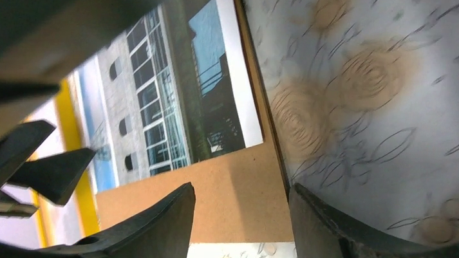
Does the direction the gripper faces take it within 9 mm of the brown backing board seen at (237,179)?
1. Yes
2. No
2. No
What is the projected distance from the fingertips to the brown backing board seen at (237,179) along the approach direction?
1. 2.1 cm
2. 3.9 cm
1. 2.1 cm
